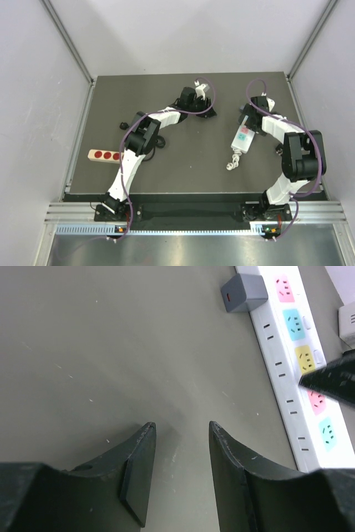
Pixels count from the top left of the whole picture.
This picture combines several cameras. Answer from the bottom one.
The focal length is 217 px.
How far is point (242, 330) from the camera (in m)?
0.23
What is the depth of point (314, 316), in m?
0.33
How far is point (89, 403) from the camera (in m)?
0.14
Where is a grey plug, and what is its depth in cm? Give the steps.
Pixel: (243, 292)
Edges: (223, 298), (265, 286)
Size in pixels = √((265 - 223)² + (298 - 286)²) = 44 px
True size ≈ 4.2 cm
Depth = focal length × true size / size in pixels = 217 × 4.2 / 44 = 20.7 cm
